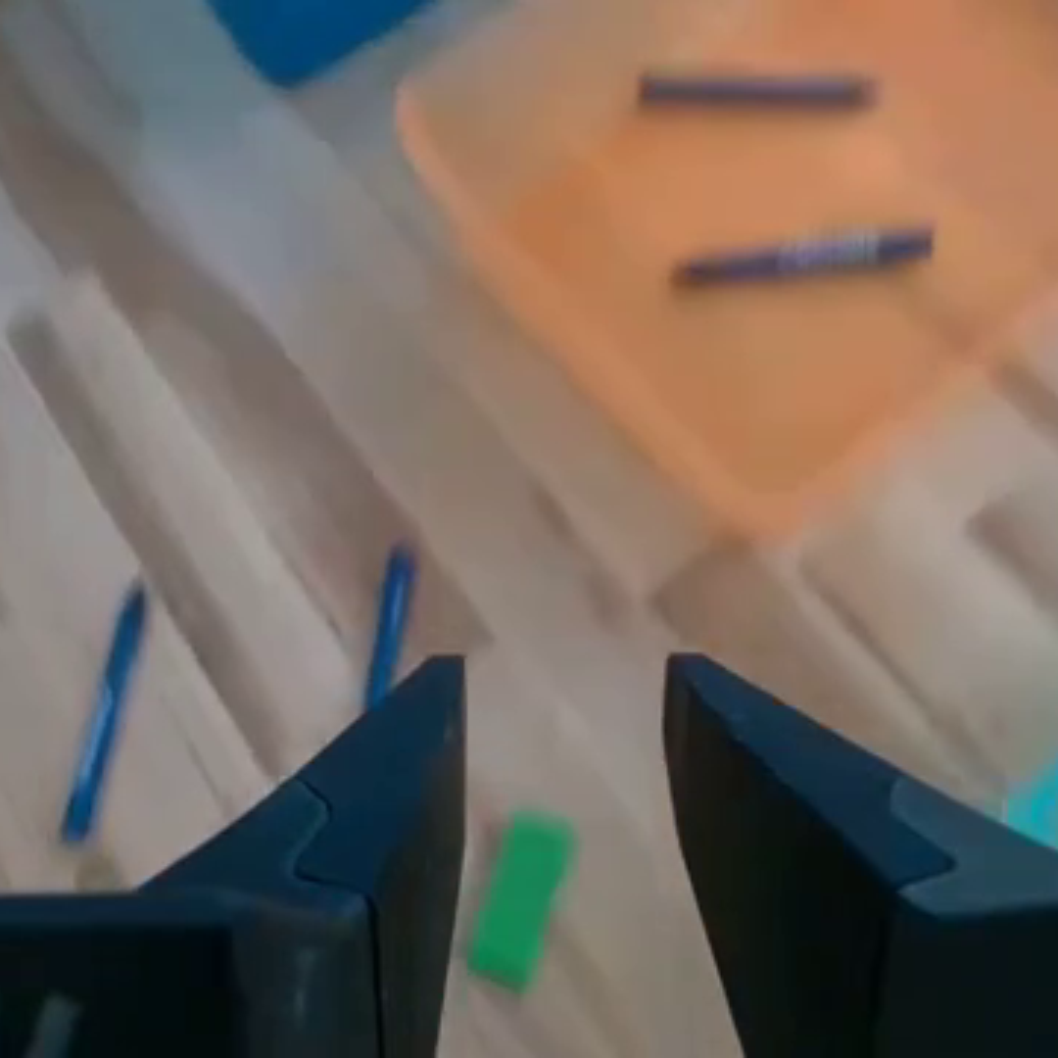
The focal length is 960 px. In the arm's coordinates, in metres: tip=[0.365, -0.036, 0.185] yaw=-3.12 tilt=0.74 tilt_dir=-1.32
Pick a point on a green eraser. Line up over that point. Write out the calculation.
Green eraser: pixel (524, 894)
Going straight down, the gripper lands at: (657, 813)
Gap right in the picture ≈ -0.041 m
Gap up in the picture ≈ -0.023 m
Picture right, in the arm's axes = (cos(yaw), sin(yaw)) = (cos(-3.12), sin(-3.12)) = (-1.000, -0.022)
Picture up, in the arm's axes = (-sin(yaw), cos(yaw)) = (0.022, -1.000)
Move = gap right * picture right + gap up * picture up = -0.041 * (-1.000, -0.022) + (-0.023) * (0.022, -1.000) = (0.040, 0.024) m
Target = tip + move = (0.365, -0.036) + (0.040, 0.024) = (0.405, -0.012) m
Distance to move = sqrt(0.040^2 + 0.024^2) = 0.047 m
Lined up before moving (within 0.02 m)? 0.047 >= 0.02, so no
